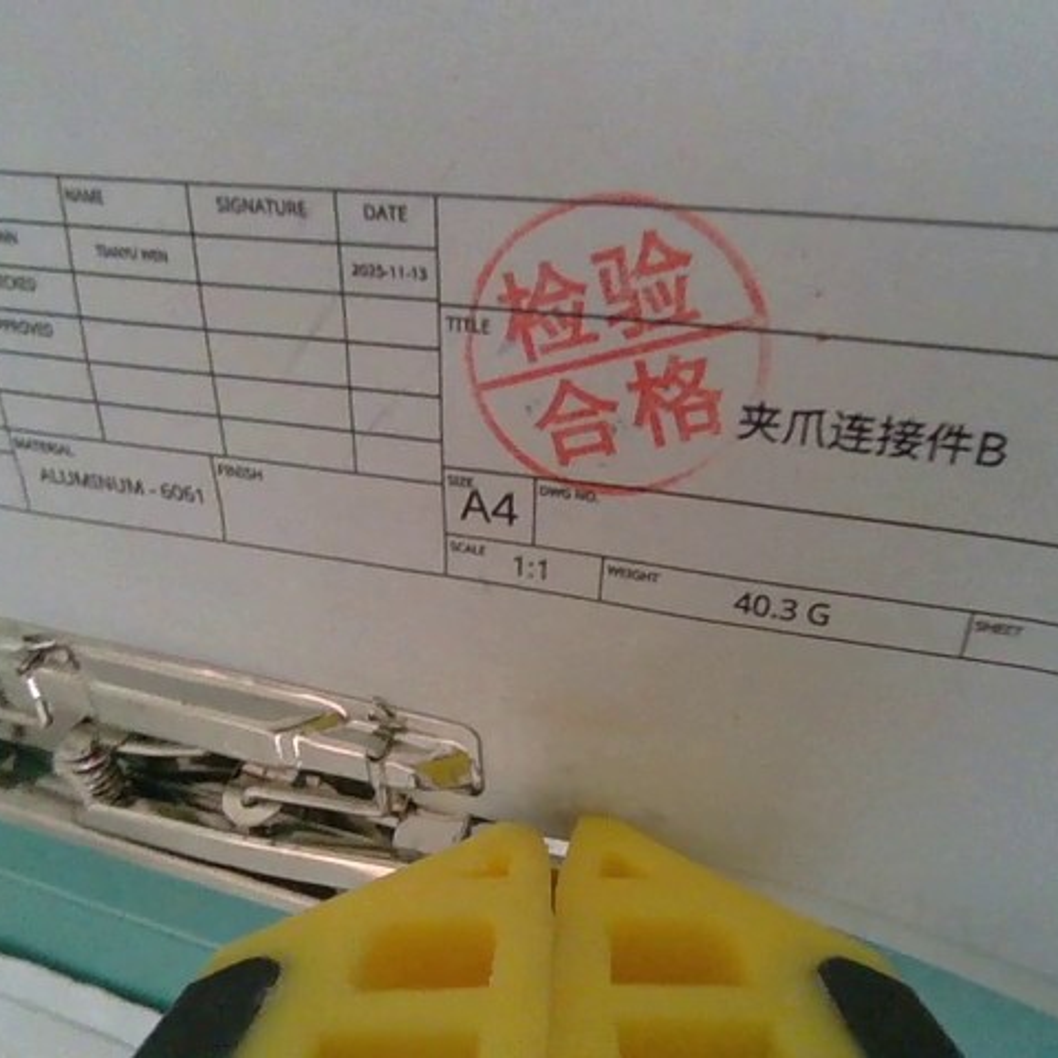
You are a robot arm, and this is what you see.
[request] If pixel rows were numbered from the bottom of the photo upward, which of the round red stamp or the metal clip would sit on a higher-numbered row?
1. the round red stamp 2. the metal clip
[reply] 1
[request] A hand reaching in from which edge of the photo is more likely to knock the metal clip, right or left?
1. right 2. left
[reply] 2
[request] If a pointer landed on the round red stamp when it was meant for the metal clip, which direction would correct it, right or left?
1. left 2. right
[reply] 1
